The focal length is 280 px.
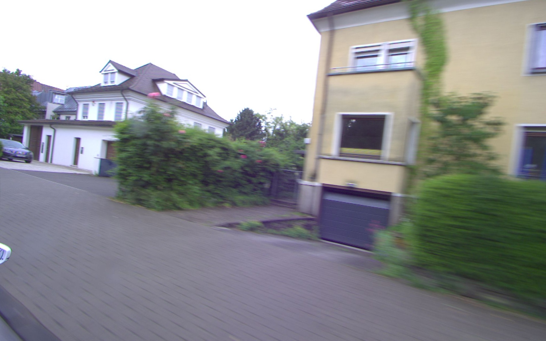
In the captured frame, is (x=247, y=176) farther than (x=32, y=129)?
No

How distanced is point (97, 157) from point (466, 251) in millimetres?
22913

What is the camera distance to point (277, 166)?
1343 cm

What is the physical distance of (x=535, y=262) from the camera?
360 centimetres

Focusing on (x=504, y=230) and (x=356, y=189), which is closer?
(x=504, y=230)

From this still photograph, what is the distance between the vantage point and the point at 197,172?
32.0 ft

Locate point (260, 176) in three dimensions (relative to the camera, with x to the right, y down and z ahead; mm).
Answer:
(-605, -86, 12194)

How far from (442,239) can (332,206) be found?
602 centimetres

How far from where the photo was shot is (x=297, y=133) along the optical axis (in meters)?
33.9

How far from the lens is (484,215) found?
12.9ft

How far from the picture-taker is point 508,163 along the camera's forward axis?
8750 mm

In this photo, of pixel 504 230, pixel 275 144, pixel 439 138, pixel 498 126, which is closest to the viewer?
pixel 504 230

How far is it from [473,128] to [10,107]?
4173cm

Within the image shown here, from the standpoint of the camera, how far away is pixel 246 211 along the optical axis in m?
9.98

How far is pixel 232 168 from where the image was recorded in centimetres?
1032

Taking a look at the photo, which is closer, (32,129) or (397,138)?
(397,138)

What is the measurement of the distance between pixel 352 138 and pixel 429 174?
7989 millimetres

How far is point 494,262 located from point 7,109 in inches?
1661

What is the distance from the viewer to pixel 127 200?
845 cm

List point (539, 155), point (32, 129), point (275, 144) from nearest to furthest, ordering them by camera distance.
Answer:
point (539, 155)
point (32, 129)
point (275, 144)

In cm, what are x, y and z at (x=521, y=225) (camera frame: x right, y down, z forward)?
(330, 61, 375)

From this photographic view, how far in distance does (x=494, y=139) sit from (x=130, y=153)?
35.6 ft

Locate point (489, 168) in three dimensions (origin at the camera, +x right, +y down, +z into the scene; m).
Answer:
(6.11, -0.27, 7.95)
